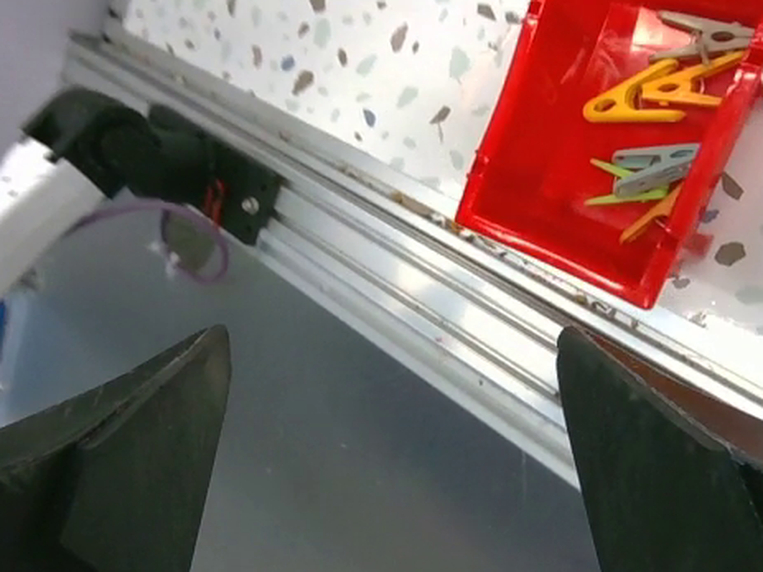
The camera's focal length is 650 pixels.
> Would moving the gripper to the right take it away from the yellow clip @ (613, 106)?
no
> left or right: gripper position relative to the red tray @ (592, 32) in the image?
left
